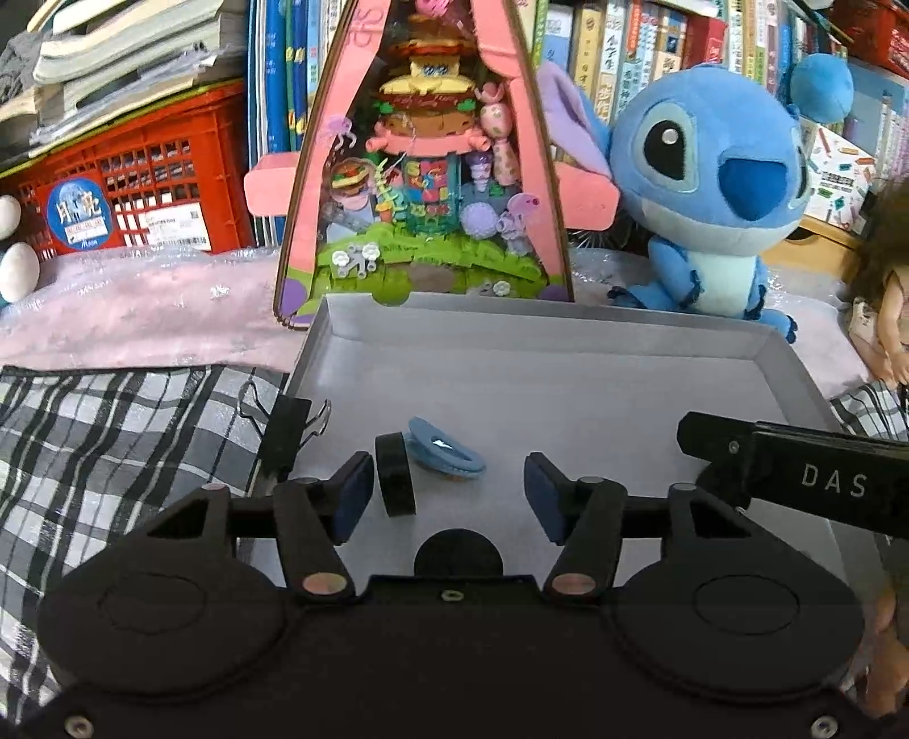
Q: If a robot that mixes up left and right were told to grab the one on the left in this view, which of the blue hair clip located at (446, 452) or the blue plush would it grab?
A: the blue plush
Q: To shift a digital zoom from framing the black round disc to framing the blue plush, which horizontal direction must the view pan in the image, left or right?
A: right
Q: Suppose a robot must pull the black binder clip located at (286, 431), not push it, so it lines up with the image centre. Which side of the black binder clip located at (286, 431) should the gripper hold, left or right?
A: right
Q: If this photo were flipped left-to-right, would the blue hair clip located at (446, 452) appear to the left or right of the black binder clip located at (286, 431)?
A: left
